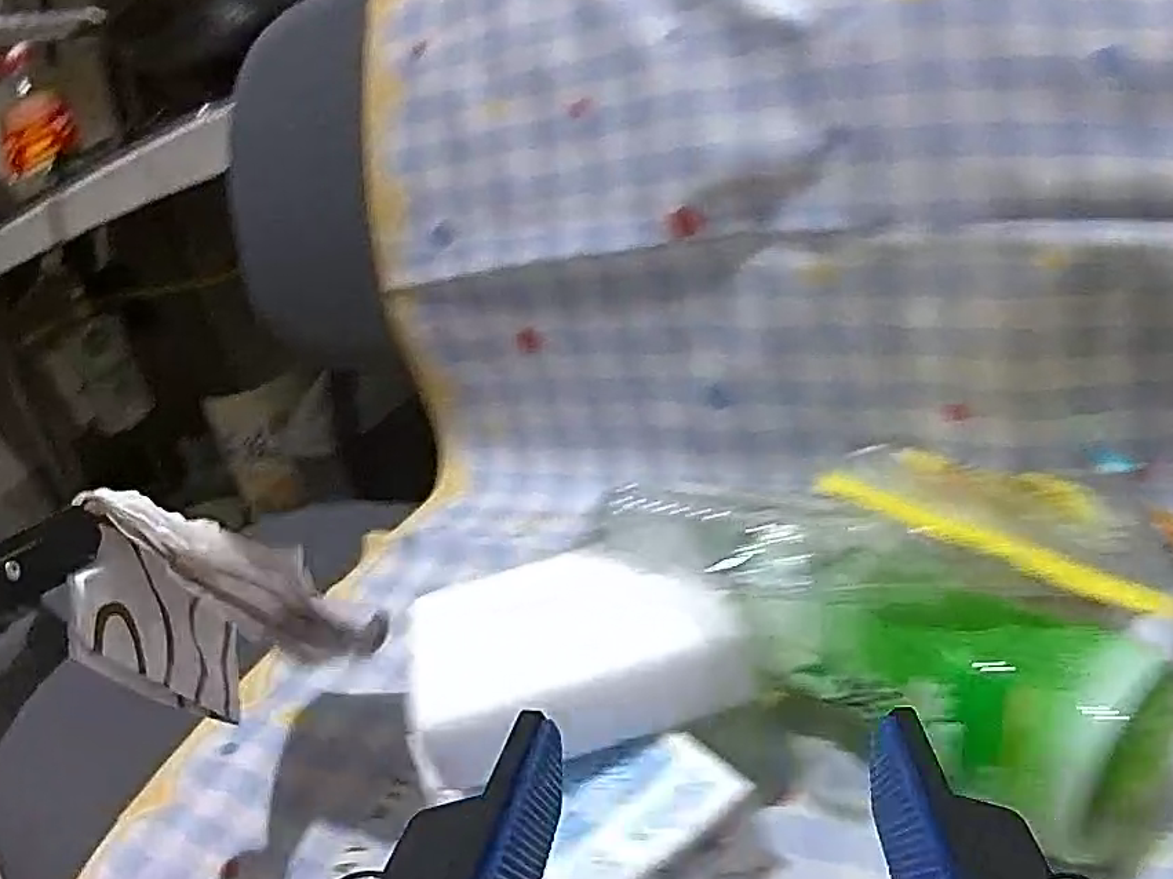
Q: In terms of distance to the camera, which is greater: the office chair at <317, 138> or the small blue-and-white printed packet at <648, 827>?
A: office chair
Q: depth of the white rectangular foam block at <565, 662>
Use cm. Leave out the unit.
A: 23.5
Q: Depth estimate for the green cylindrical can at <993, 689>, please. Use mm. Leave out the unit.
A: 225
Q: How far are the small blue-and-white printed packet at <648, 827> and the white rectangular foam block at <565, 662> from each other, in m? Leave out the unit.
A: 0.052
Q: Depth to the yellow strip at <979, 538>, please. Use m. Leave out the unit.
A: 0.230
